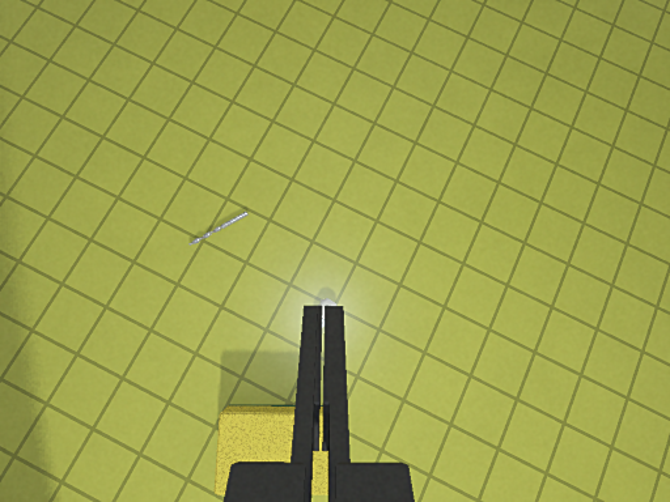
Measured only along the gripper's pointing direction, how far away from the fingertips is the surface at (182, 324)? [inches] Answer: Around 8.2 in.
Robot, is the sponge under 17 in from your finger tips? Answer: Yes.
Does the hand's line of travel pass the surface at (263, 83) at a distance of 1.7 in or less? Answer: No.
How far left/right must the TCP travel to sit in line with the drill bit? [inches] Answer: Left: 4.8 in.
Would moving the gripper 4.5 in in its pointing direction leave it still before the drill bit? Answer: Yes.
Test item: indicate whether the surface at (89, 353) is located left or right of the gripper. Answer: Left.
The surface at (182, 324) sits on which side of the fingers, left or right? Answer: Left.
